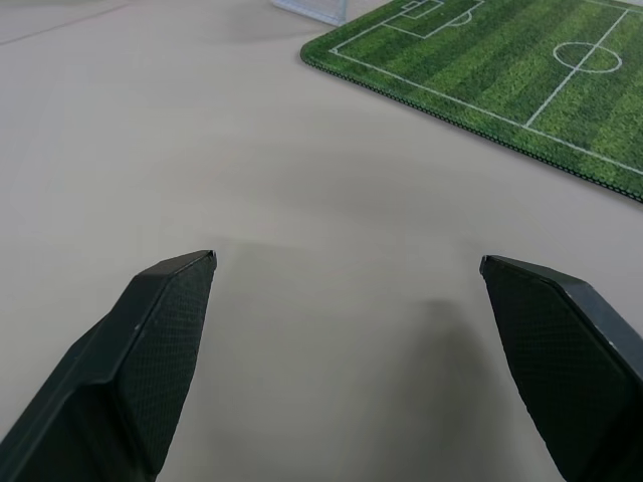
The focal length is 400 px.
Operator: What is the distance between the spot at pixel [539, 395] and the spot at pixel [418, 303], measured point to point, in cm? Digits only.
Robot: 4.1
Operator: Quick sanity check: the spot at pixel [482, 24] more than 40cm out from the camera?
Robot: no
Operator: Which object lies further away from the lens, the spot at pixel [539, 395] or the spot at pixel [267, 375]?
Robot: spot at pixel [267, 375]
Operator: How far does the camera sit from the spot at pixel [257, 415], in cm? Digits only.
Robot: 9.1
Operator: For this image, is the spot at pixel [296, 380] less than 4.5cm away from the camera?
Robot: no
